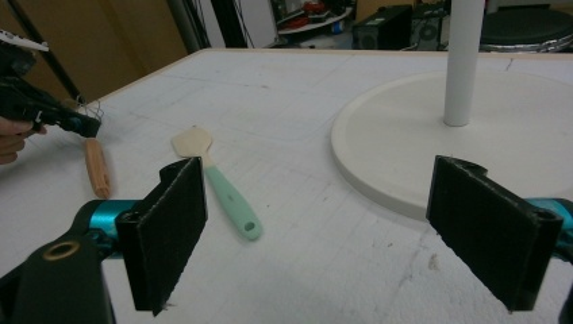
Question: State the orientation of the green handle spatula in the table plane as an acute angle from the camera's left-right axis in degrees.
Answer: 57

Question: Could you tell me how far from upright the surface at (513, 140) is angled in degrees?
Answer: 90

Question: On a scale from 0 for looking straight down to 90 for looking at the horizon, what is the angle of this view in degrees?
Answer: 54

